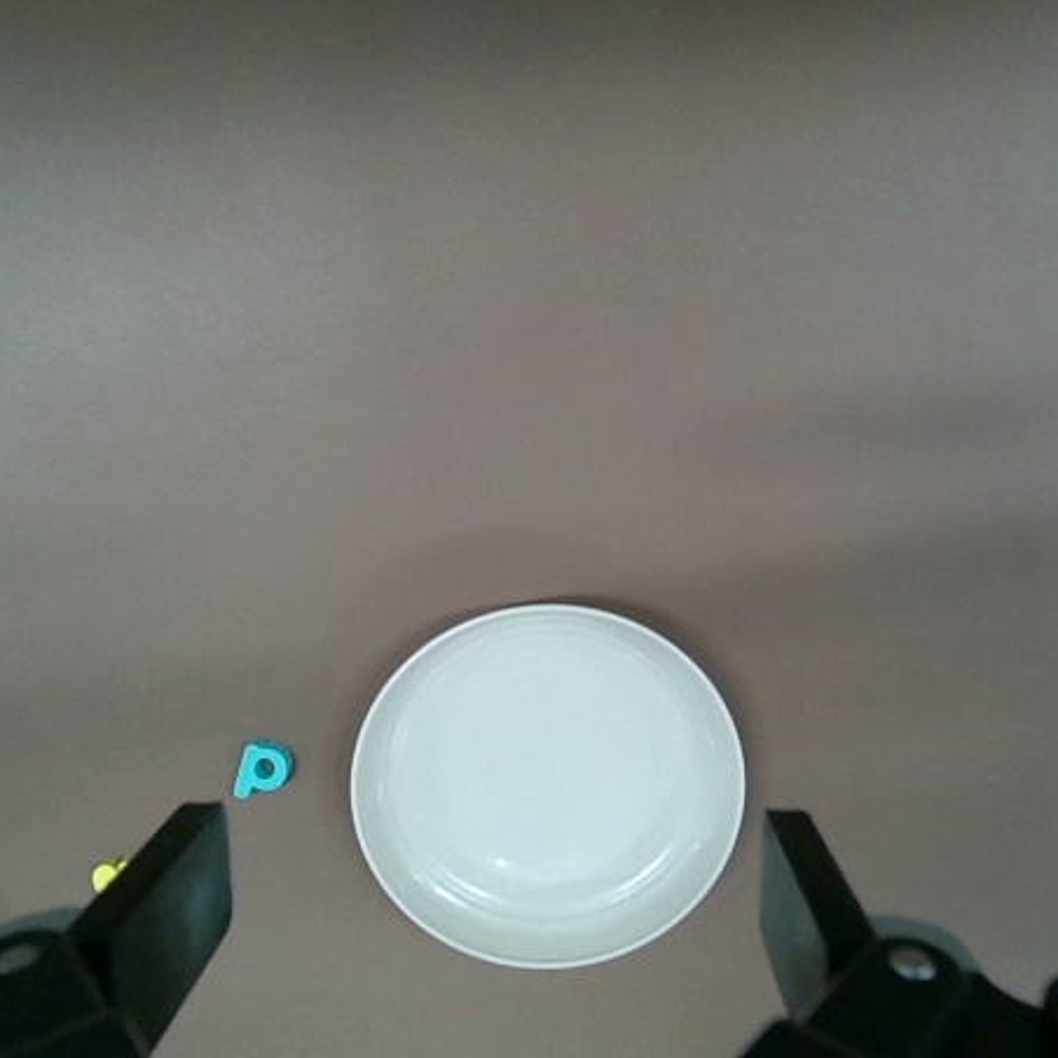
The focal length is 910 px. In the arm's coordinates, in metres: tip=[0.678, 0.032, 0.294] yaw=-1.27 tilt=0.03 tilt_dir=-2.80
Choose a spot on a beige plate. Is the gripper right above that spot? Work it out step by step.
Beige plate: pixel (551, 782)
Spot straight below the gripper: (535, 535)
Offset right in the picture ≈ 0.006 m
Offset up in the picture ≈ -0.132 m
Picture right, in the arm's axes = (cos(yaw), sin(yaw)) = (cos(-1.27), sin(-1.27)) = (0.296, -0.955)
Picture up, in the arm's axes = (-sin(yaw), cos(yaw)) = (0.955, 0.296)
Move = offset right × picture right + offset up × picture up = 0.006 × (0.296, -0.955) + (-0.132) × (0.955, 0.296) = (-0.124, -0.045) m
Target = tip + move = (0.678, 0.032) + (-0.124, -0.045) = (0.554, -0.013) m
Length of the move = √((-0.124)² + (-0.045)²) = 0.132 m
Lined up (within 0.02 m)? 0.132 ≥ 0.02, so no
